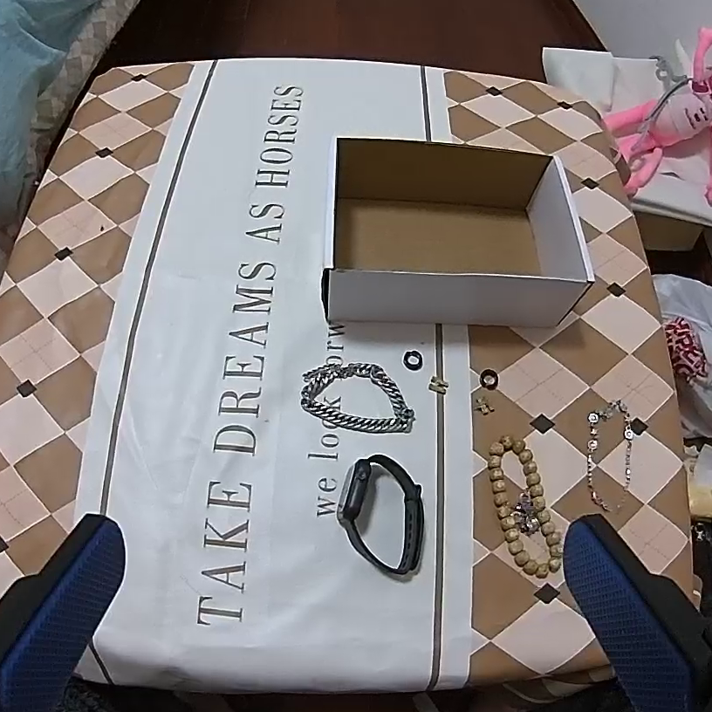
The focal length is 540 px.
Q: How far should the jaws open to grab the black smartwatch at (x=353, y=496)?
a: 5.5 centimeters
b: 2.8 centimeters
c: 1.4 centimeters
A: a: 5.5 centimeters
Q: How far does the black smartwatch at (x=353, y=496) sit from the cardboard box at (x=435, y=232)?
a: 22.1 centimeters
b: 33.3 centimeters
A: a: 22.1 centimeters
